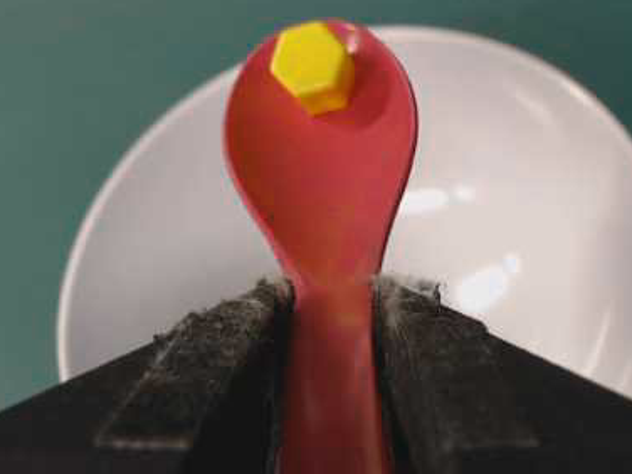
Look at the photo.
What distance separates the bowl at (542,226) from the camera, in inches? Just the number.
11.9

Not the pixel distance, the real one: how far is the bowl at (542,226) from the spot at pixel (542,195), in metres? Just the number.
0.008

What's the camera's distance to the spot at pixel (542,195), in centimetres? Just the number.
30.2

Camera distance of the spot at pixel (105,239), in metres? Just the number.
0.295

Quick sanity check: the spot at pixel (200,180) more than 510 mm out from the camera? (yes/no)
No

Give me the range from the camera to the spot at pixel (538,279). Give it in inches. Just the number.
11.9

